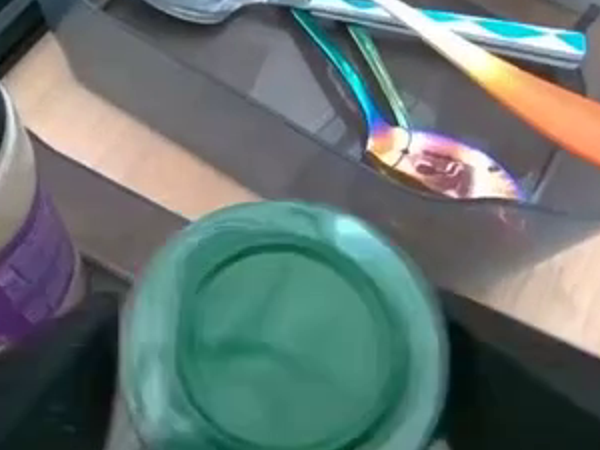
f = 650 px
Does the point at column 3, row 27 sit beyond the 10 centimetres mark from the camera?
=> Yep
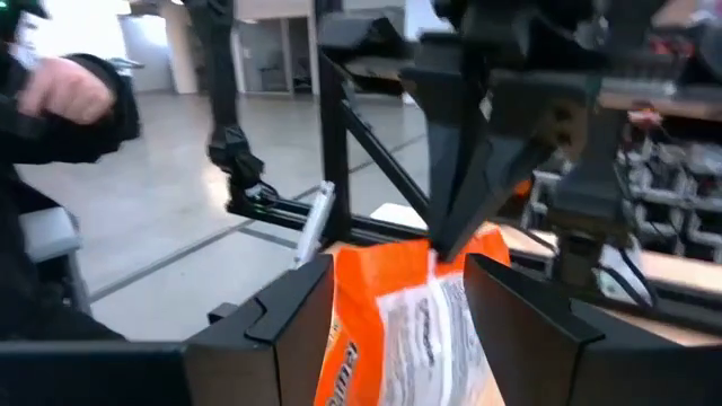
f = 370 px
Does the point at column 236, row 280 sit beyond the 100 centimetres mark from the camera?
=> Yep
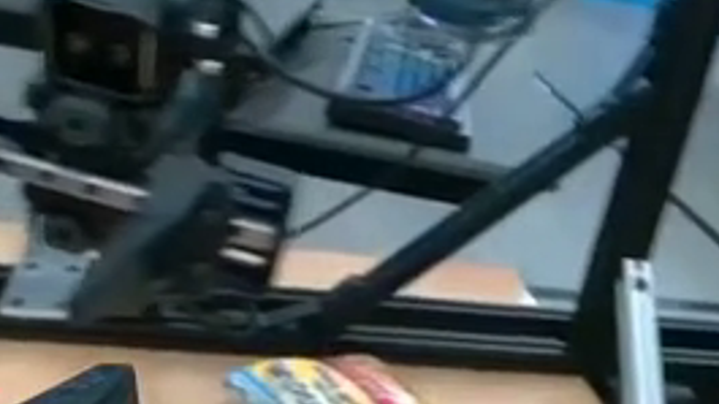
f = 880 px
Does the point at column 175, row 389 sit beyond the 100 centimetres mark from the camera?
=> Nope
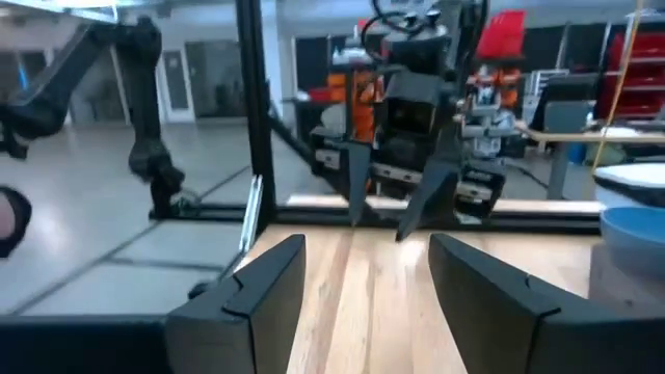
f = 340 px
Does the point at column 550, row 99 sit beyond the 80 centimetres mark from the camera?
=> Yep
